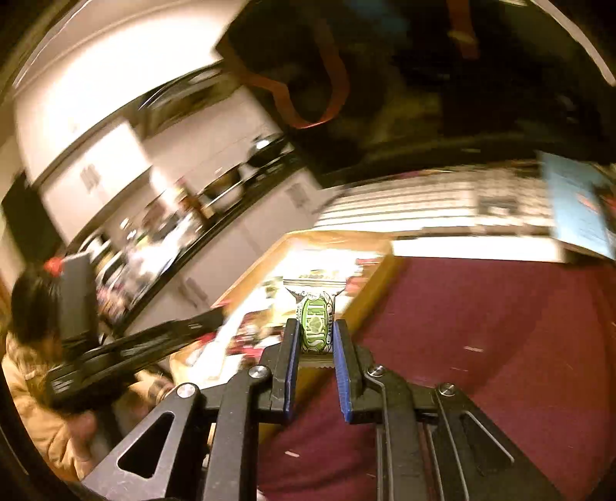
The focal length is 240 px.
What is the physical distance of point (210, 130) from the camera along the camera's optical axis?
1342 mm

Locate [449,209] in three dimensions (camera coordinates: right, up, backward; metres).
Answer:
(0.184, 0.073, -0.280)

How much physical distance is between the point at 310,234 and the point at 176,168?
1338 millimetres

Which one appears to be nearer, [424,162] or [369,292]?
[369,292]

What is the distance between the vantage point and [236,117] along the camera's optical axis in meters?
1.447

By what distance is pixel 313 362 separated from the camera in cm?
11.7

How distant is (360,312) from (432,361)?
0.097 m

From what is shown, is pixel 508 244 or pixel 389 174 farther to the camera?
pixel 389 174

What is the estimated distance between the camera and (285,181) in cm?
122.5

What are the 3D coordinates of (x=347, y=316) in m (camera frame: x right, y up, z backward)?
(0.034, -0.056, -0.240)

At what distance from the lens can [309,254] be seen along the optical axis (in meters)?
0.377

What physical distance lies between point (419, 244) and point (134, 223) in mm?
1383

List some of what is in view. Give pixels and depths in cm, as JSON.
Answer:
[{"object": "dark red tablecloth", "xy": [481, 347], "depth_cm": 15.6}]

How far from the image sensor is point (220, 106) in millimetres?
1352

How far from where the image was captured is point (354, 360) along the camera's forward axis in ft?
0.281

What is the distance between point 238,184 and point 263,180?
13.7cm

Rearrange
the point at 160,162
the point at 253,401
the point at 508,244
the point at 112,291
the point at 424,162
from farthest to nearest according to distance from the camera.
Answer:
the point at 160,162 > the point at 112,291 > the point at 424,162 > the point at 508,244 > the point at 253,401

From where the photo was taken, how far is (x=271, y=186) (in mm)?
1170
